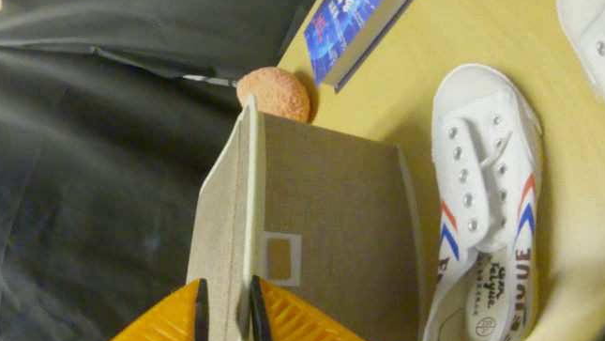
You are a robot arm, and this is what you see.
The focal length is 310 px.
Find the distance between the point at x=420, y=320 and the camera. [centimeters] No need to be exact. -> It's about 22 cm away.
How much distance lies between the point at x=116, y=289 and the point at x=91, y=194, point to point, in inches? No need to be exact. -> About 11 in, straight-line.
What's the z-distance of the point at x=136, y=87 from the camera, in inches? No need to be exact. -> Approximately 31 in.
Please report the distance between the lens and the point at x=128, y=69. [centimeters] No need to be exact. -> Roughly 81 cm.
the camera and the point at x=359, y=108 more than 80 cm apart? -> no
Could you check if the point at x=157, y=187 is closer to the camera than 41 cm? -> no
